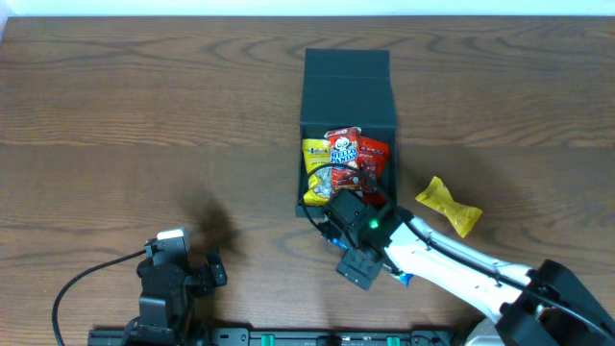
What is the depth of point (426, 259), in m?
0.528
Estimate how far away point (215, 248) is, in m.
0.747
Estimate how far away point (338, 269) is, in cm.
78.3
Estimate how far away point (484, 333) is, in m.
0.633
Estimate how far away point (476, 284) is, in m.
0.471
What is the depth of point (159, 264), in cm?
61.7
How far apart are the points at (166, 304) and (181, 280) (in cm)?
3.8
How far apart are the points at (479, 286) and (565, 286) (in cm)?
8.0
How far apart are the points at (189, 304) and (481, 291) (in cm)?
42.5
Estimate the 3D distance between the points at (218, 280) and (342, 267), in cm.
21.7
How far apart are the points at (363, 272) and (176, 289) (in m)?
0.325
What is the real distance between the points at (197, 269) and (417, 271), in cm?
34.7
